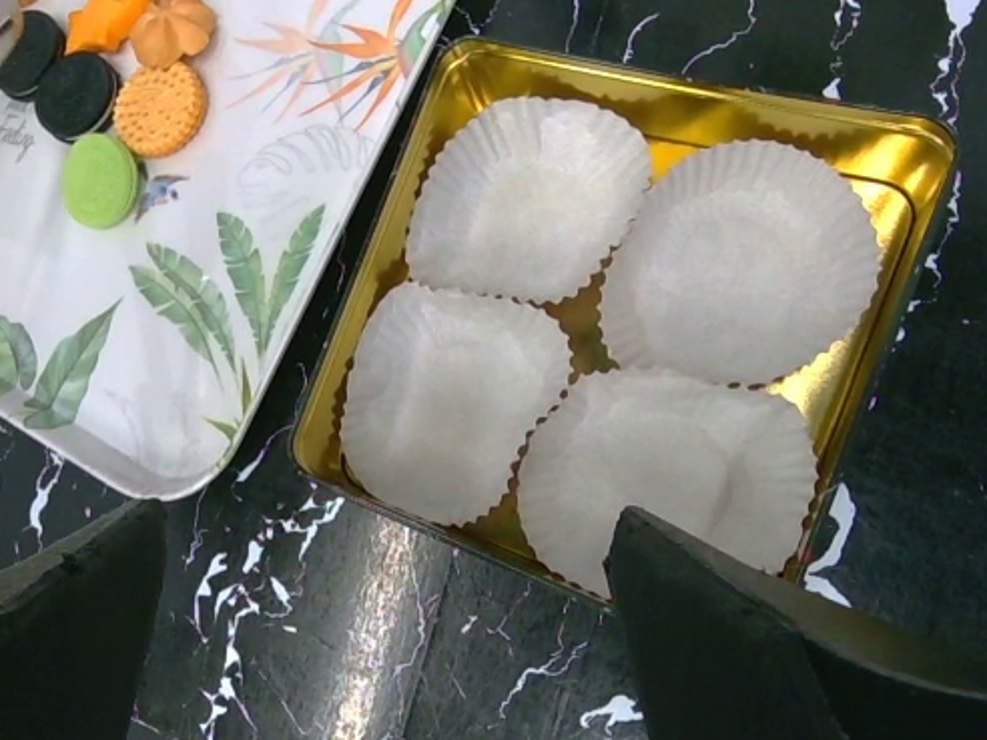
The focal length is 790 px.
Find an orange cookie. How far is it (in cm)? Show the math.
Pixel: (159, 115)
Endpoints: (126, 144), (195, 74)
Span in pixels = sqrt((195 - 126)**2 + (144 - 74)**2) = 98 px
True span ~ 4.7 cm
Distance = focal length * true span / span in pixels = 790 * 4.7 / 98 = 37.9 cm
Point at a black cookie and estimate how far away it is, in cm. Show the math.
Pixel: (43, 43)
Endpoints: (10, 94), (50, 18)
Span in pixels = sqrt((50 - 10)**2 + (94 - 18)**2) = 86 px
True span ~ 4.4 cm
Distance = focal length * true span / span in pixels = 790 * 4.4 / 86 = 40.4 cm
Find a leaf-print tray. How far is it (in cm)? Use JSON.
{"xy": [127, 343], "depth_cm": 37.4}
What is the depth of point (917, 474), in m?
0.26
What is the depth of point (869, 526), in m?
0.26
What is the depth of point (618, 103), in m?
0.28
